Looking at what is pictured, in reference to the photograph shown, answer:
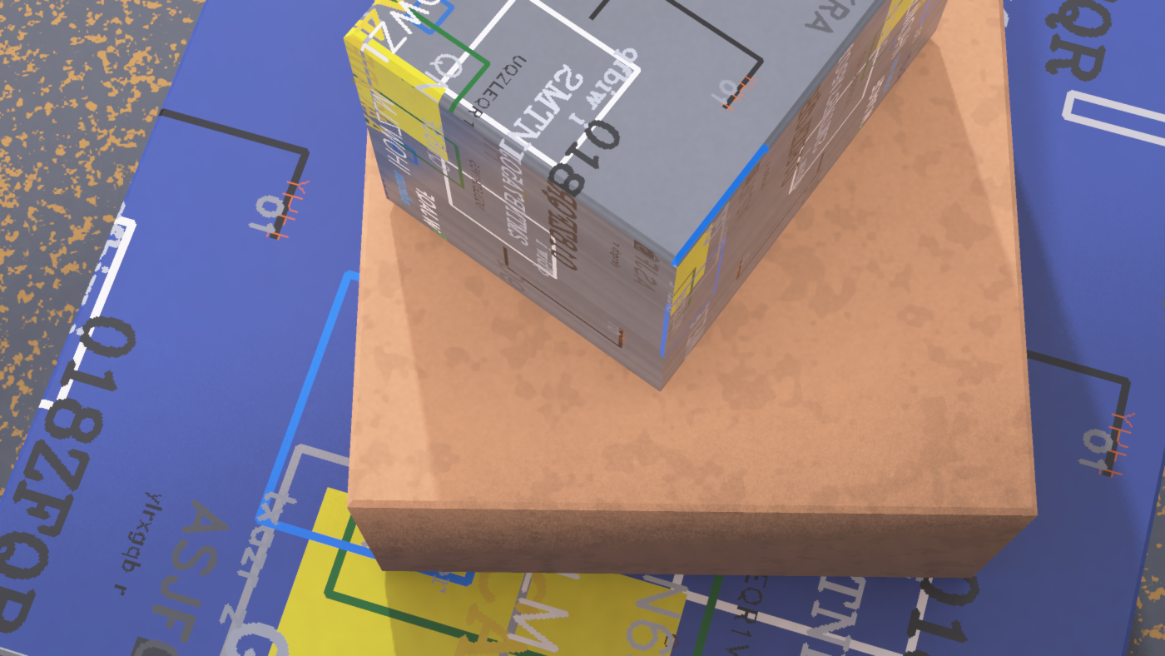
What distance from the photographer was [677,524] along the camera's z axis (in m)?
0.239

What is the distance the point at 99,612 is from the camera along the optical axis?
0.890ft

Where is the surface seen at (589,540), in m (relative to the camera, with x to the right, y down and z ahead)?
(0.001, 0.029, 0.250)

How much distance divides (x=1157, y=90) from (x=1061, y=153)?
0.020 meters

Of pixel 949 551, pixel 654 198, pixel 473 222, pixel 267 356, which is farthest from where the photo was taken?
pixel 267 356

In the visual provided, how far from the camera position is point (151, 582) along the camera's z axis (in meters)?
0.273

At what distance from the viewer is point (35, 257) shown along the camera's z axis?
16.92 inches

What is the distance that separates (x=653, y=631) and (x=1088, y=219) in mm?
96

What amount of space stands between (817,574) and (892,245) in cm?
5.5

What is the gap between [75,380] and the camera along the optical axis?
0.927ft

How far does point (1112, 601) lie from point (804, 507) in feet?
0.219

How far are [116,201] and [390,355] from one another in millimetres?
217

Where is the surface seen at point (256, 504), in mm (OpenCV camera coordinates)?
(-49, 27, 276)

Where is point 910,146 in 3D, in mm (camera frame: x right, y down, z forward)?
(44, -24, 247)

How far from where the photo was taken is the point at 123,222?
291 millimetres

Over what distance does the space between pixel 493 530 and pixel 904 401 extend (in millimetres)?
57

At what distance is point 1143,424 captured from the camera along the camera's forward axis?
0.280m

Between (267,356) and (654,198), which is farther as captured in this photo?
(267,356)

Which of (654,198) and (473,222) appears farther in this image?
(473,222)

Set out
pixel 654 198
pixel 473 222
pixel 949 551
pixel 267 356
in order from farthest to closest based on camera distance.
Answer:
pixel 267 356, pixel 949 551, pixel 473 222, pixel 654 198

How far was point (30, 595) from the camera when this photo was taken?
0.272 meters

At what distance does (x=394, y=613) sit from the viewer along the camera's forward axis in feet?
0.889
